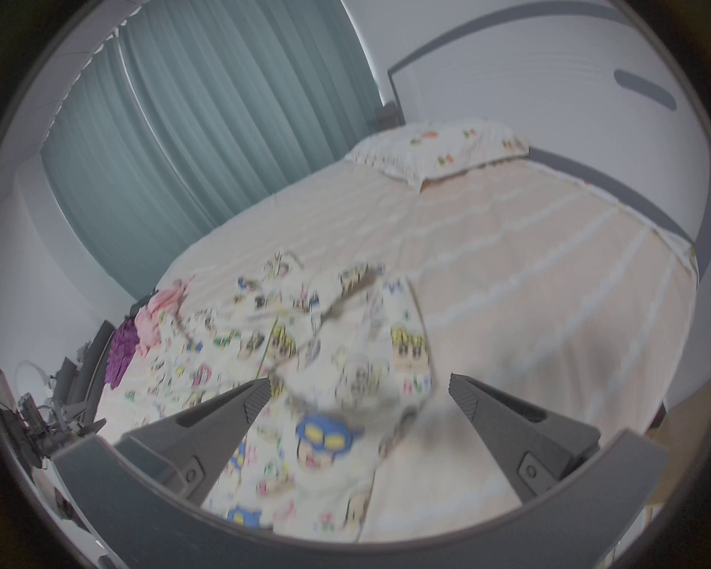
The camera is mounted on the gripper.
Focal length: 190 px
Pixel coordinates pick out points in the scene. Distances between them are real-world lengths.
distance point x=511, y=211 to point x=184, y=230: 209.9 cm.
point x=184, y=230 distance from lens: 131.7 cm.
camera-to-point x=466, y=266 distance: 21.2 cm.
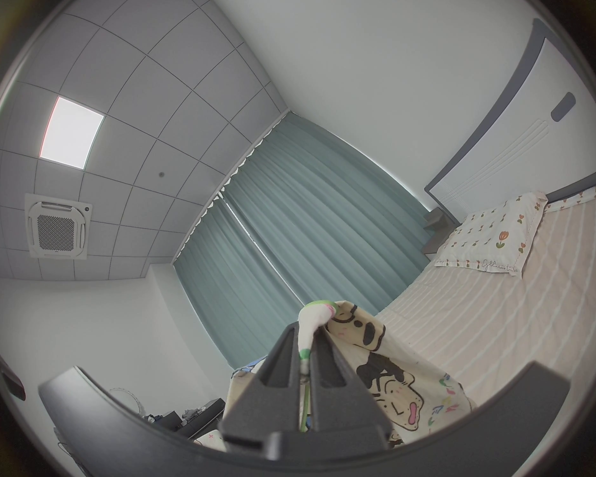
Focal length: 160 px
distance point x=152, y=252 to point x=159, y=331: 133.5 cm.
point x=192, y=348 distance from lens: 185.6 cm.
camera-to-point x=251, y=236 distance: 206.3 cm.
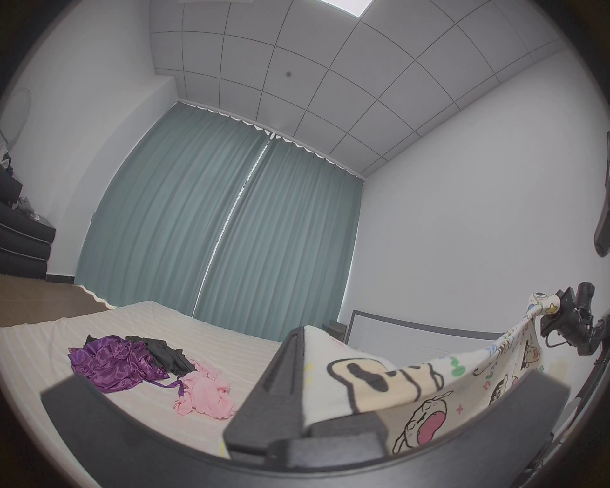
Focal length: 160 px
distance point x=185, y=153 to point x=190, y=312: 187.6 cm.
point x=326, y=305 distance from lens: 197.4 cm.
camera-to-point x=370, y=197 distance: 226.2 cm.
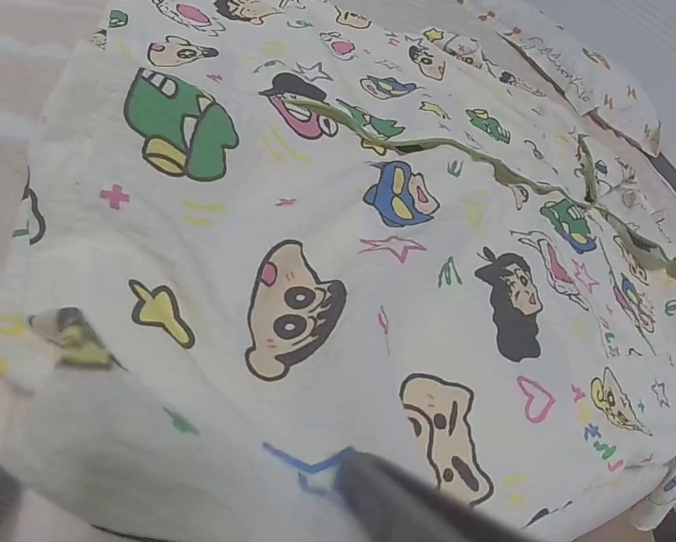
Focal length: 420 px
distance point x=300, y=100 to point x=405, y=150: 6.9 cm.
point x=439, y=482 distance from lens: 13.3 cm.
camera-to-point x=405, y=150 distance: 24.6 cm.
